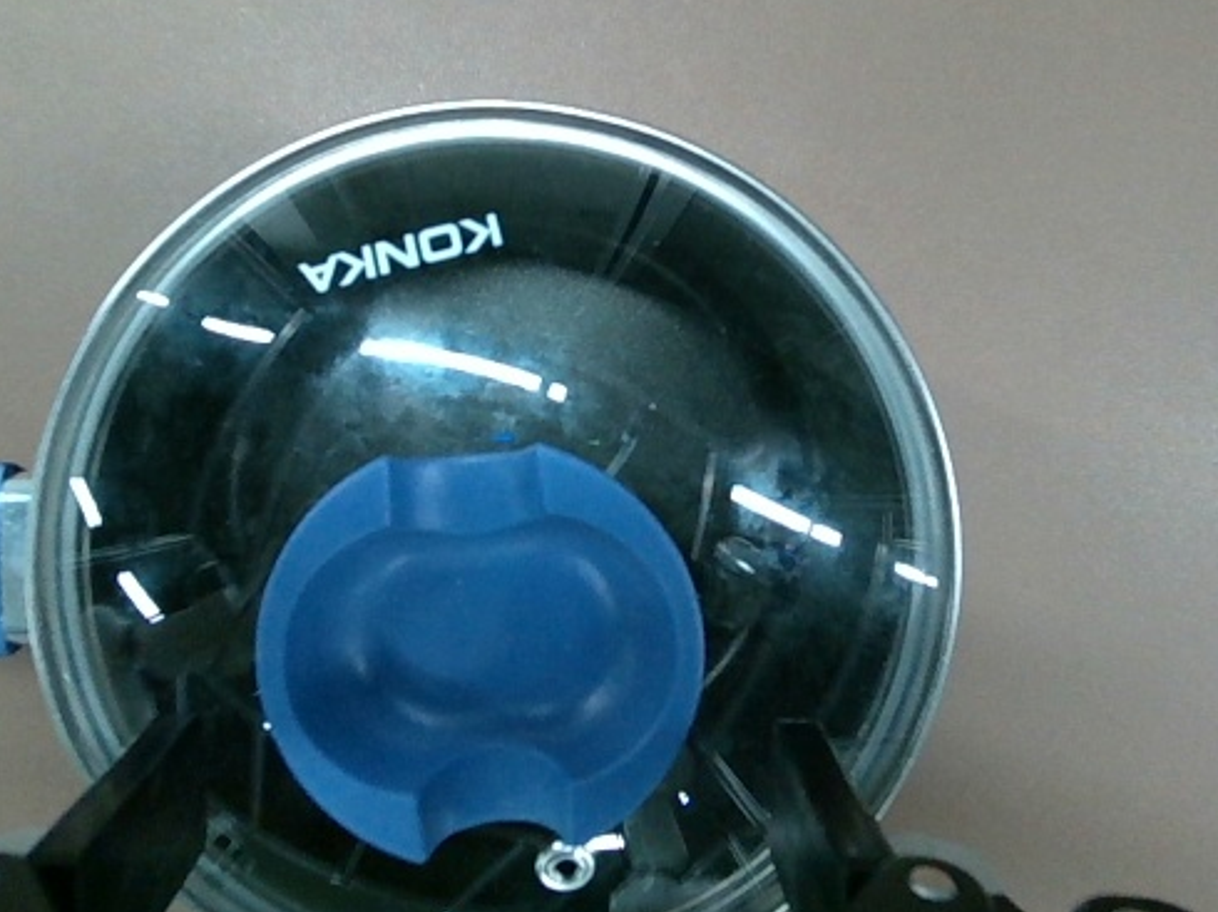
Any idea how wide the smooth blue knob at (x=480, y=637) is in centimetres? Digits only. 6.3
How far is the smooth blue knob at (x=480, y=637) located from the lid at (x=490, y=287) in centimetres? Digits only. 6.8
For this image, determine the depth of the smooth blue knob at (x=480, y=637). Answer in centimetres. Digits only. 14.1
